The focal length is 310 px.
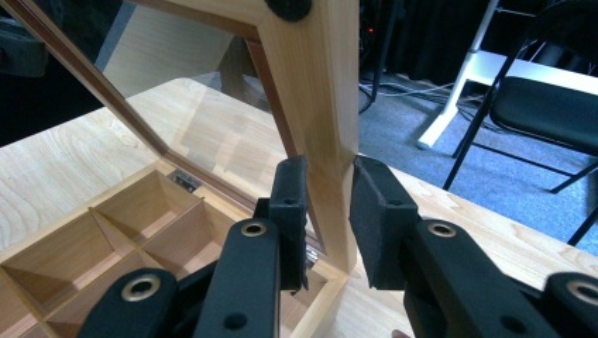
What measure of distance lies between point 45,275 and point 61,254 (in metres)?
0.02

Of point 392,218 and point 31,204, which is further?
point 31,204

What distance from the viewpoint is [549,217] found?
3.894ft

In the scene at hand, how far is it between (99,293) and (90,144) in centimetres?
30.5

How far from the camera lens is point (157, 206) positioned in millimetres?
335

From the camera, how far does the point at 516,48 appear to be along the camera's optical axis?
86.4 centimetres

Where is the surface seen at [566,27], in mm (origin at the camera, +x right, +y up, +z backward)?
(666, 352, -759)

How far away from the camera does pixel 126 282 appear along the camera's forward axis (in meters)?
0.06

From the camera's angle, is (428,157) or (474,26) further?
(474,26)

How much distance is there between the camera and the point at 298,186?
84mm

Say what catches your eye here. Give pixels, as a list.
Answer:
- wooden rail [318, 78]

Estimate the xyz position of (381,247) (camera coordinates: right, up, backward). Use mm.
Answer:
(21, -20, -79)

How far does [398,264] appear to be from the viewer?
8.0cm

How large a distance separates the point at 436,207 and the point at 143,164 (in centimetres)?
40.0

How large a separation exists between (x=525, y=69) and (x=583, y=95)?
34.9 centimetres

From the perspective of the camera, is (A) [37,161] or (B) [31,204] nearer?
(B) [31,204]

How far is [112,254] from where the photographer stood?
1.012 feet

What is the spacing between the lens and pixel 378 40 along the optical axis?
1.82 m
